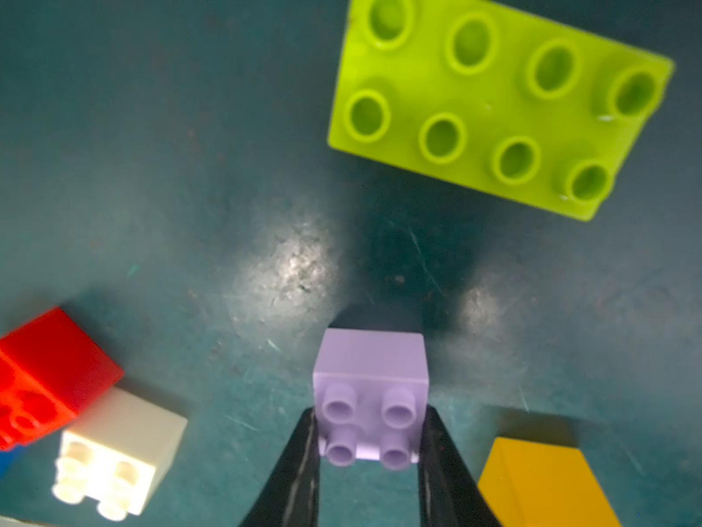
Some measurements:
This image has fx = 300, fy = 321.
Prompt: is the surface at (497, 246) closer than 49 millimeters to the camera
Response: No.

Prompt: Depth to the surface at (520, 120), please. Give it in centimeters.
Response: 6.2 centimeters.

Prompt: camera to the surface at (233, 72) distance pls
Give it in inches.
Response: 2.9 inches.

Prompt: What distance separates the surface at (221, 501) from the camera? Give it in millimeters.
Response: 148 millimeters.

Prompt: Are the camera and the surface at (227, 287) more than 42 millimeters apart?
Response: Yes.

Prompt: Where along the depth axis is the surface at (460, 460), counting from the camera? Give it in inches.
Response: 2.9 inches.

